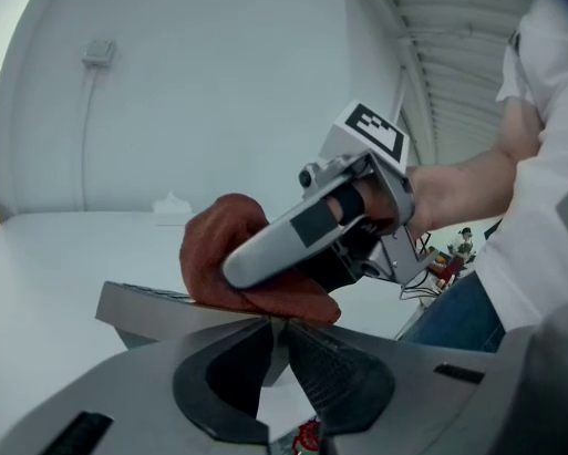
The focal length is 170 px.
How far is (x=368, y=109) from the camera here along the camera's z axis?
126 millimetres

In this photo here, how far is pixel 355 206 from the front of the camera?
0.367ft

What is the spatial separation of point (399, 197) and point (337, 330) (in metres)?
0.092

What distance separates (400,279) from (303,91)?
0.909 m

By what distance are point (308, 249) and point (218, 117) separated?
650 millimetres

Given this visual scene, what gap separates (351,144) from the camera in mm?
112

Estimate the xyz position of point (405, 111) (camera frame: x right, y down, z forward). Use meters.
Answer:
(1.750, -1.692, 1.854)

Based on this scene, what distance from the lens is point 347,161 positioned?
0.111m

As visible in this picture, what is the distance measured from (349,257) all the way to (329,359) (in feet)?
0.367

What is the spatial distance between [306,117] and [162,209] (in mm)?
770

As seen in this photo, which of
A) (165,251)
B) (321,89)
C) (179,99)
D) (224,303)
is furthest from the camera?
(321,89)

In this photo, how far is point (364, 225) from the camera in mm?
135

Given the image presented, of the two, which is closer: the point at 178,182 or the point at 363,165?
the point at 363,165

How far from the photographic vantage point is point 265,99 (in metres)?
0.602

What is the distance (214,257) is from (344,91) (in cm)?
121.9

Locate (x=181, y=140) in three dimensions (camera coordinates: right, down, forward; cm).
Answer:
(-34.7, -30.6, 48.1)

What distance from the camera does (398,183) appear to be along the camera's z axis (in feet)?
0.340

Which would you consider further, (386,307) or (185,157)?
(185,157)

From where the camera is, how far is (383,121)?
4.89 inches

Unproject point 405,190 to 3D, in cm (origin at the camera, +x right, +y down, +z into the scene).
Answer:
(8.7, -2.7, 10.4)

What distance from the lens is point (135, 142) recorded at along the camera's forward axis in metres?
0.391

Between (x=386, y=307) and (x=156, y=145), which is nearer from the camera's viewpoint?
(x=386, y=307)

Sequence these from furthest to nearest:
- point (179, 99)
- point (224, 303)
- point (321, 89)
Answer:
point (321, 89) > point (179, 99) > point (224, 303)
